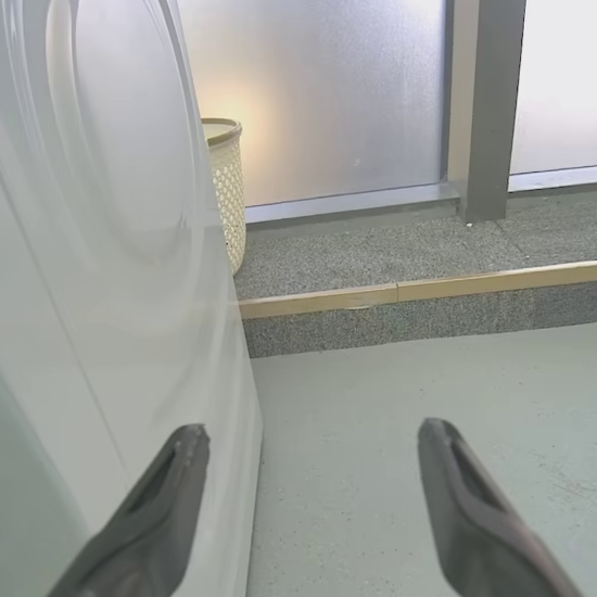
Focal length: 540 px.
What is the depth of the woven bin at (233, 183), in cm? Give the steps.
Actual size: about 21.3 cm
Edges: (220, 118), (245, 244)
Apparent size = sqrt((245 - 220)^2 + (244 - 118)^2) = 128 px
Distance from the camera = focal length * actual size / apparent size = 540 * 21.3 / 128 = 89.9 cm
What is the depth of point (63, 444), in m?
0.235
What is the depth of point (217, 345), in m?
0.549
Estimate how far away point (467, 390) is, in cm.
85.8
